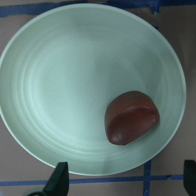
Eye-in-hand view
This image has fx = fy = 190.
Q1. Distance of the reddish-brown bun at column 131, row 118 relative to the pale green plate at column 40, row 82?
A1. 11.1 centimeters

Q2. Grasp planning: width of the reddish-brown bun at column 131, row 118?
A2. 6.0 centimeters

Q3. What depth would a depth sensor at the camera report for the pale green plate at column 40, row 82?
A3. 21.4 centimeters

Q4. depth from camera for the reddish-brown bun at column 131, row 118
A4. 19.3 centimeters

